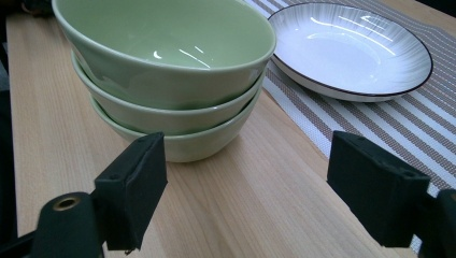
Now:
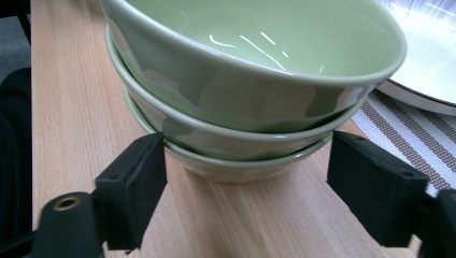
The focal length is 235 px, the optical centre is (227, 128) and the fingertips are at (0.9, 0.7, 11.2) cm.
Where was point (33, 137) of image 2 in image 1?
[14, 144]
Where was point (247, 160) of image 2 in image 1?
[182, 135]
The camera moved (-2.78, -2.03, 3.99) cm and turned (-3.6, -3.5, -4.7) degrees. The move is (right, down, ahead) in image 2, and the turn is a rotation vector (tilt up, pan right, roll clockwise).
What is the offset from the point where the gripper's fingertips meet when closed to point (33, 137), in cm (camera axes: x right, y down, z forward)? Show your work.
Match in image 1: (14, 144)
Lens distortion: small
Corrected for the turn = (14, 144) rotated by (3.6, 3.5, 4.7) degrees = (39, 113)
Shift in y = 113 - 137 = -24 px
Pixels from centre = 113 - 128 = -15 px
Depth = (focal length * move down - pixels from centre * move ahead) / shift = (235 * (-2.03) - (-15) * 3.99) / (-24) = (-477.05 - (-59.85)) / (-24) = -417.2 / (-24) = 17.4 cm
Right of the camera ≈ -14.5 cm
Down from the camera ≈ 0.6 cm
Offset = (right, down, depth) - fingertips = (-14.5, 0.6, 17.4) - (0.9, 0.7, 11.2) = (-15.4, -0.1, 6.2) cm
Between the fingers? no
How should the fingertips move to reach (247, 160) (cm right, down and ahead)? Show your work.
Match in image 1: (182, 135)
Lens distortion: small
Corrected for the turn = (182, 135) rotated by (3.6, 3.5, 4.7) degrees = (197, 117)
Shift in x = 197 - 247 = -50 px
Pixels from centre = 197 - 227 = -30 px
Depth = (focal length * move right - pixels from centre * move ahead) / shift = (235 * (-2.78) - (-30) * 3.99) / (-50) = (-653.3 - (-119.7)) / (-50) = -533.6 / (-50) = 10.7 cm
Right of the camera = (x - centre x) * depth / focal length = (247 - 227) * 10.7 / 235 = 0.9 cm
Down from the camera = (y - centre y) * depth / focal length = (160 - 128) * 10.7 / 235 = 1.5 cm
Offset = (right, down, depth) - fingertips = (0.9, 1.5, 10.7) - (0.9, 0.7, 11.2) = (0.0, 0.8, -0.5) cm
Between the fingers? yes
